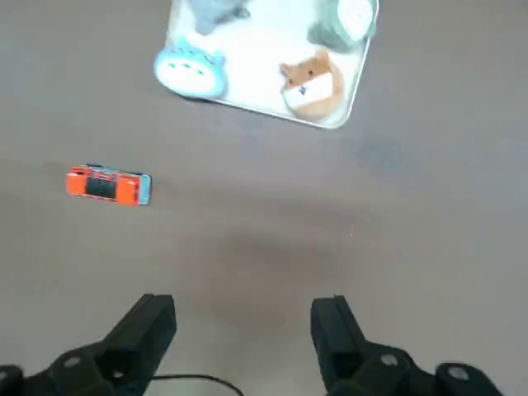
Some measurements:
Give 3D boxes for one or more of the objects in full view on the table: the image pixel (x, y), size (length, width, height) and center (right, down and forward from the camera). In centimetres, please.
- orange toy car: [94, 181]; [12.2, 5.1, 5.0]; [-24.8, -2.4, 52.3] cm

